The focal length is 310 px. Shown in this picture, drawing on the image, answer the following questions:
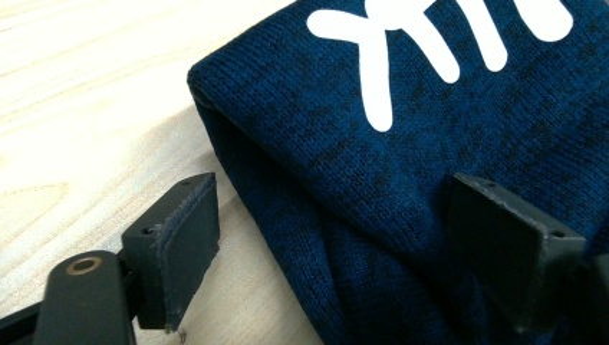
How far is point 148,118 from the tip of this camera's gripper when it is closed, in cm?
7.5

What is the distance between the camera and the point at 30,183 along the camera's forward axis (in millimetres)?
100

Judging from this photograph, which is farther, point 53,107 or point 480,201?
point 53,107

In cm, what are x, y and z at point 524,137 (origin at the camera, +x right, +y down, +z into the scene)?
(8.0, -1.3, 11.2)

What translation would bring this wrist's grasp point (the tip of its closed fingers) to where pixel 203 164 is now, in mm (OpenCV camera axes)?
(-47, -10, 2)

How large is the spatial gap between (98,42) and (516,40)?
6.59 inches

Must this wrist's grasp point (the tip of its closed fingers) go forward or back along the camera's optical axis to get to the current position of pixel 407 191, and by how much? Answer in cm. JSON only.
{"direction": "back", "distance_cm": 2.6}

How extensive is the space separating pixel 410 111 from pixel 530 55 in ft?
0.20

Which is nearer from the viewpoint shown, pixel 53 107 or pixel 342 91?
pixel 342 91

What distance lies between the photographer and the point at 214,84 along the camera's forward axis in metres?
0.08

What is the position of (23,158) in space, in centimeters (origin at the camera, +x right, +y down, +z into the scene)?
(-9.3, -0.5, 10.3)

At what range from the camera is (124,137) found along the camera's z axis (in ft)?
0.37

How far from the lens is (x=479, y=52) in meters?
0.11

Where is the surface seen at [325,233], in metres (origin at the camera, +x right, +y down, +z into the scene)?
(0.006, 0.017, 0.088)

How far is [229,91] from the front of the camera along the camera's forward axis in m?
0.08

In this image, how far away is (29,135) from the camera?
0.350 feet

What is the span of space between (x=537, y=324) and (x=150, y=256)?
0.08 meters

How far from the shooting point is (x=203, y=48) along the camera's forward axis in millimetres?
141

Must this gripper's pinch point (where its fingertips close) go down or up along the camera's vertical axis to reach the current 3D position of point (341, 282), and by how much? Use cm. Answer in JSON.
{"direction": "down", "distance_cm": 2.2}

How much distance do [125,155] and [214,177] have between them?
0.142ft

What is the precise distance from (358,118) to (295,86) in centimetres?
2.0

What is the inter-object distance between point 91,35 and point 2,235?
86 mm

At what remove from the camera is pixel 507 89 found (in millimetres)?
115

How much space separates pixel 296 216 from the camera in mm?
88

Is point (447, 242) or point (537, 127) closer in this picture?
point (447, 242)
